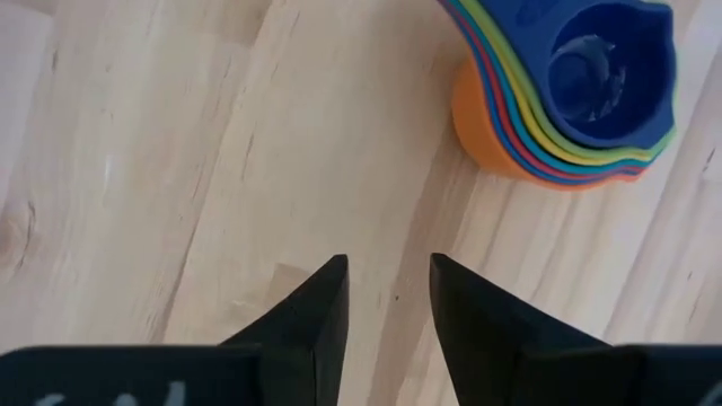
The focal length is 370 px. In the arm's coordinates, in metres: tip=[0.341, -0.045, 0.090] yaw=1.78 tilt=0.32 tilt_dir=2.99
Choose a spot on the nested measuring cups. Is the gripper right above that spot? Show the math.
Nested measuring cups: pixel (570, 102)
Where the gripper would land: (355, 226)
Error right in the image ≈ 0.082 m
Error up in the image ≈ 0.058 m
Image right, in the arm's axes = (cos(yaw), sin(yaw)) = (cos(1.78), sin(1.78)) = (-0.208, 0.978)
Image up, in the arm's axes = (-sin(yaw), cos(yaw)) = (-0.978, -0.208)
Move = error right × image right + error up × image up = 0.082 × (-0.208, 0.978) + 0.058 × (-0.978, -0.208) = (-0.074, 0.068) m
Target = tip + move = (0.341, -0.045) + (-0.074, 0.068) = (0.267, 0.023) m
Length of the move = √((-0.074)² + 0.068²) = 0.100 m
Lined up (within 0.02 m)? 0.100 ≥ 0.02, so no
